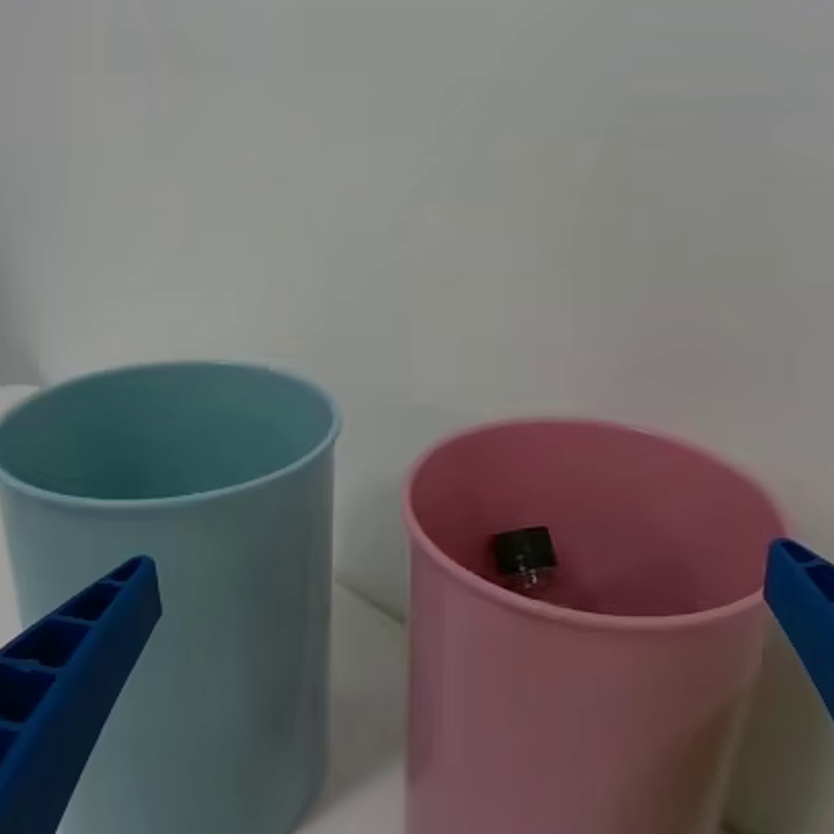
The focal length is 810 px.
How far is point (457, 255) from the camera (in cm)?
47.9
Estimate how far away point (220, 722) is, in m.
0.37
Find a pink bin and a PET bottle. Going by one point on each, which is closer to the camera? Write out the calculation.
Pink bin: pixel (572, 789), depth: about 30.0 cm
PET bottle: pixel (520, 551), depth: about 42.4 cm
Compare the depths: 30.0 < 42.4
Closer: pink bin
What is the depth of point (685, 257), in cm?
39.0
